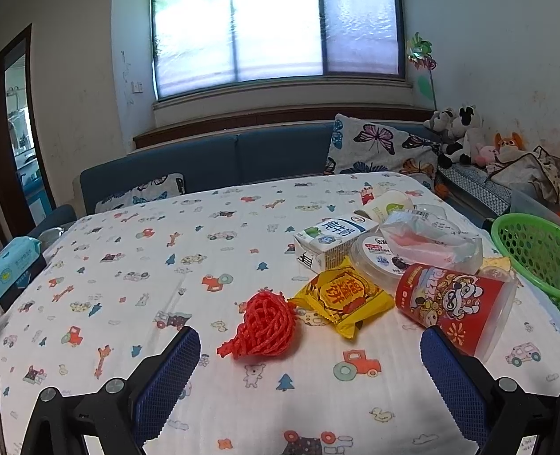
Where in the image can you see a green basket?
(546,255)

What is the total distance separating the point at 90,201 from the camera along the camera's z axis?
4.663 ft

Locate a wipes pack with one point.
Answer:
[9, 267]

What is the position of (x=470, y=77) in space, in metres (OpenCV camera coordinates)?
(1.045, -0.901, 1.106)

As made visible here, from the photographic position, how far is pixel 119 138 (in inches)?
56.59

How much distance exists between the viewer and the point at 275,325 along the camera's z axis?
22.7cm

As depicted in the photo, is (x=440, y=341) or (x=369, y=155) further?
(x=369, y=155)

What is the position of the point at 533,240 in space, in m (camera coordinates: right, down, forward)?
(0.554, 0.013, 0.408)

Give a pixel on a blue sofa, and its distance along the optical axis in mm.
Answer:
(229, 163), 1396 mm

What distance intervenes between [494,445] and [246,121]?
173.0 centimetres

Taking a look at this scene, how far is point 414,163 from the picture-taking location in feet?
4.078

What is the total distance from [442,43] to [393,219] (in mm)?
1770

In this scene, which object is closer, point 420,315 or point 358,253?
point 420,315

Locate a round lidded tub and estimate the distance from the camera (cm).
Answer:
(375,254), 30.2 cm

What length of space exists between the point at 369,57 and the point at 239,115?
120.5 cm

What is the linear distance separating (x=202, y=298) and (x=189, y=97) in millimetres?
1985

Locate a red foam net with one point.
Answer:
[266,325]

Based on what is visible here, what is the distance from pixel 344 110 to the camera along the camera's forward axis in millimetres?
1568

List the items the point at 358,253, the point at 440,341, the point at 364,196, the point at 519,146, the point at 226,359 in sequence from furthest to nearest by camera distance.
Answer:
1. the point at 519,146
2. the point at 364,196
3. the point at 358,253
4. the point at 226,359
5. the point at 440,341

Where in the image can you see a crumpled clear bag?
(428, 241)

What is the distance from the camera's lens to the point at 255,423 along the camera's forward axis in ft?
0.600

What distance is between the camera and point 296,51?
5.987 feet

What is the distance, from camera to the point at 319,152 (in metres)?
1.363
